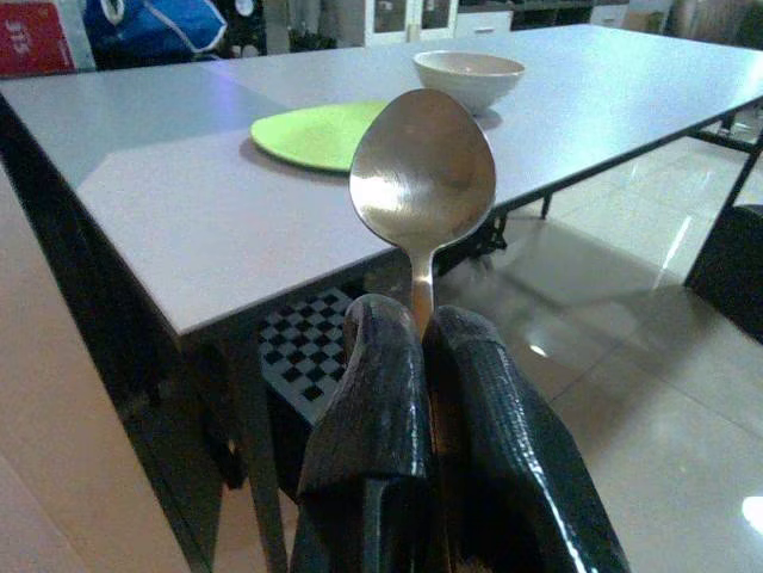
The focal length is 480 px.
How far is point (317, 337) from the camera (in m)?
1.033
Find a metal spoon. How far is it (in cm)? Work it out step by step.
Location: (422, 173)
Endpoints: (375, 234), (495, 172)
Apparent span = sqrt((495 - 375)**2 + (234 - 172)**2) = 135 px
Physical span ~ 3.9 cm
Distance = focal length * physical span / apparent span = 480 * 3.9 / 135 = 13.9 cm
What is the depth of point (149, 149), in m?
0.523
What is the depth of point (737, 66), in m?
1.067
